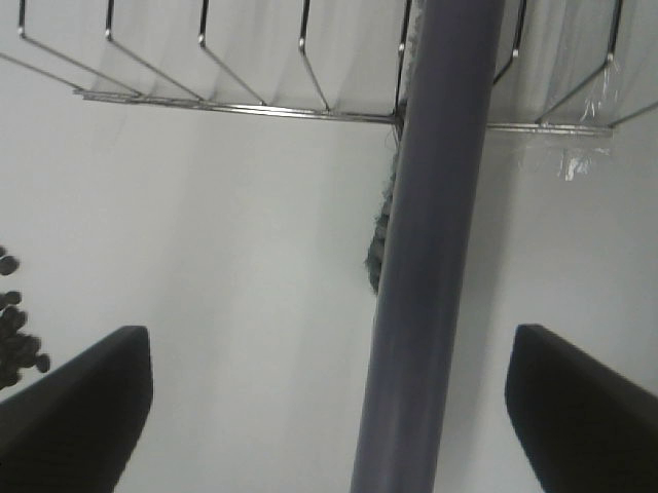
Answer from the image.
Determine whether point column 536, row 150 is positioned at a distance of less than 50 cm from the camera. Yes or no? Yes
Can you tell me whether point column 437, row 107 or point column 525, row 470 is closer to the camera? Reply in plain English. Of point column 437, row 107 and point column 525, row 470, the lower depth value goes to point column 437, row 107.
Work out how far point column 423, row 196 is from the camera's viewpoint. Reply in plain English. The distance between the camera and point column 423, row 196 comes out to 18.6 cm.
distance camera point column 619, row 289
Reply in plain English. The z-distance from the camera to point column 619, row 289 is 28.3 cm.
which of point column 510, row 448 and point column 124, row 338 does the camera see from farther away
Reply in plain English. Between point column 510, row 448 and point column 124, row 338, the greater distance from the camera belongs to point column 510, row 448.
Estimate how far point column 437, row 107 lies from point column 124, row 338 in the physical scene. Reply in plain English. The 3D distance between point column 124, row 338 and point column 437, row 107 comes to 13.4 cm.
Point column 619, row 289 to point column 423, row 196, how far? Reply in plain English. The direct distance between point column 619, row 289 and point column 423, row 196 works out to 16.3 cm.
